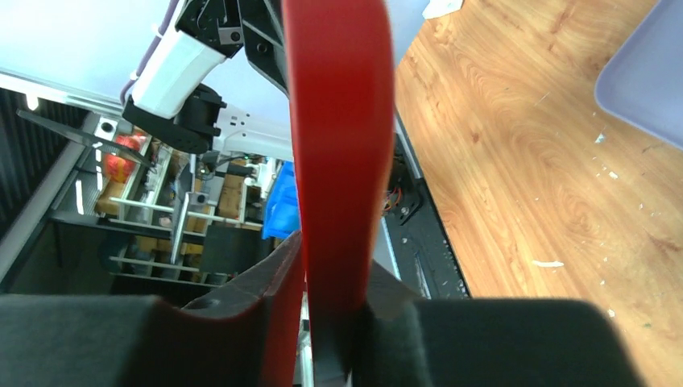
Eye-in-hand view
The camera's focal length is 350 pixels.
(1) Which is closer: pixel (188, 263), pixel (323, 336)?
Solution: pixel (323, 336)
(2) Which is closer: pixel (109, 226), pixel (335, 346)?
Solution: pixel (335, 346)
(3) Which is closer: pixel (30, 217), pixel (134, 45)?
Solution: pixel (134, 45)
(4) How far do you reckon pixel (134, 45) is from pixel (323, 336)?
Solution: ~0.85 meters
